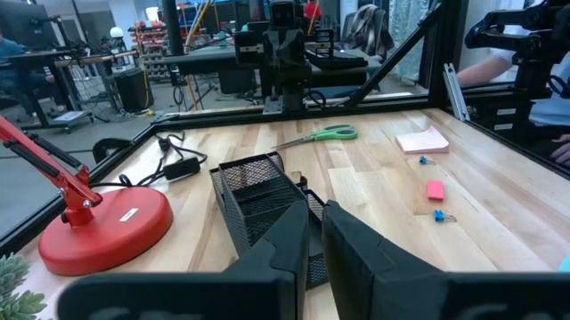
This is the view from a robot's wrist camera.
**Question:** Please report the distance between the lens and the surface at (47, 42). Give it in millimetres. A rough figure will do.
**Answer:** Around 3404 mm

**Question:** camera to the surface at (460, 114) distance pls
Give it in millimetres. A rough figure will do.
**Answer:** Around 650 mm

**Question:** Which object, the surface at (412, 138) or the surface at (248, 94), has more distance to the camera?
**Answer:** The surface at (248, 94)

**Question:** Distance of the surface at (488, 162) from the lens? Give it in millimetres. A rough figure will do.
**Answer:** Around 462 mm

